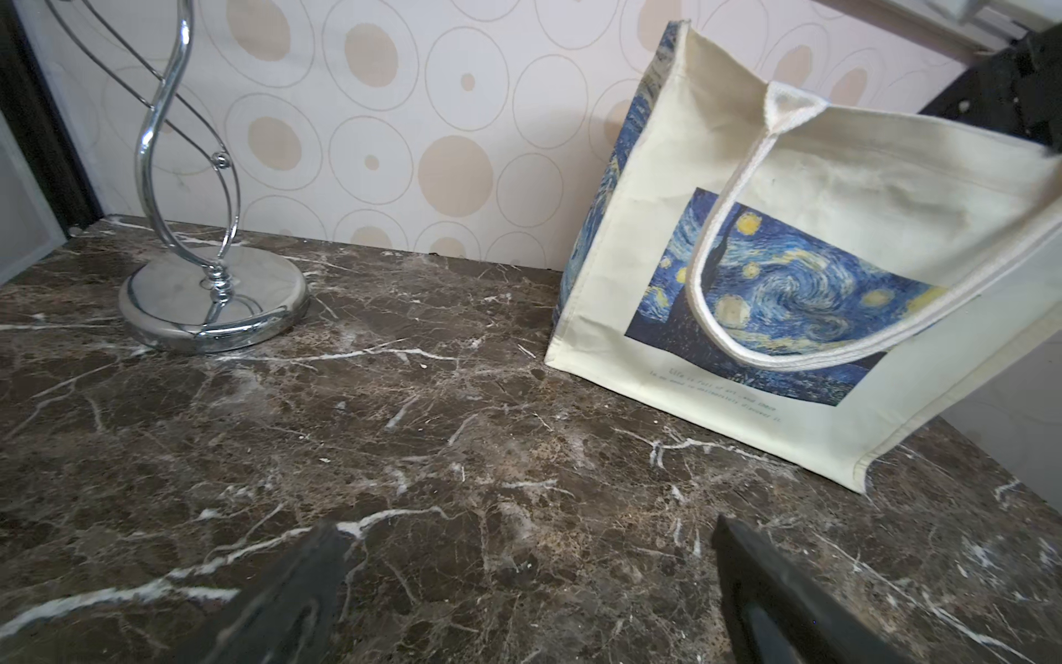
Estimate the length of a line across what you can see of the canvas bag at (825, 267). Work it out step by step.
Physical size ≈ 30.0 cm
Opposite edges: (754, 446), (887, 112)
Size in pixels = √((887 − 754)² + (446 − 112)²) = 360 px
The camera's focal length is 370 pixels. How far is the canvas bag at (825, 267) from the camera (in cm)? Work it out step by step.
Distance from the camera = focal length × physical size ÷ size in pixels = 370 × 30.0 ÷ 360 = 30.8 cm
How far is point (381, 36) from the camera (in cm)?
42.2
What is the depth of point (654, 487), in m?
0.33
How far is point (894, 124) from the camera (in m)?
0.21
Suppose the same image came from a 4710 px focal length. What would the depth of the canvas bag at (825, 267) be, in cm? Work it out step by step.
Distance from the camera = focal length × physical size ÷ size in pixels = 4710 × 30.0 ÷ 360 = 392.5 cm
